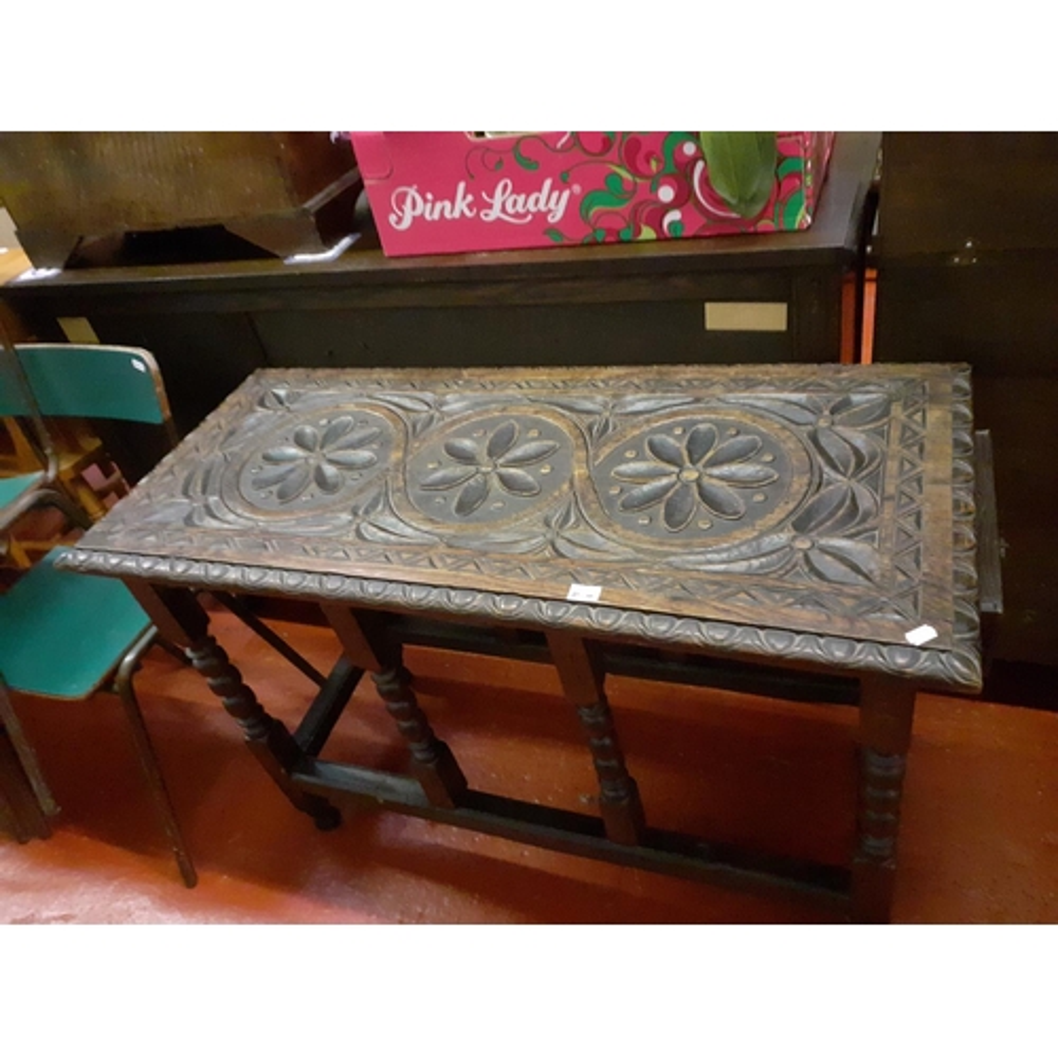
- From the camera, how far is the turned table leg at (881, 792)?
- around 4.0 feet
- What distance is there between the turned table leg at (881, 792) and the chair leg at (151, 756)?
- around 3.2 feet
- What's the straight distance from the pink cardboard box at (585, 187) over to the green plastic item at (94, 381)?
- around 2.6 feet
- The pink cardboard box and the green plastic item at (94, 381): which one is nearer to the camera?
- the pink cardboard box
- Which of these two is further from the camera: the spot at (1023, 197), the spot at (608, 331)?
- the spot at (608, 331)
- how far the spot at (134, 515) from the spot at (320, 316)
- around 1.5 feet
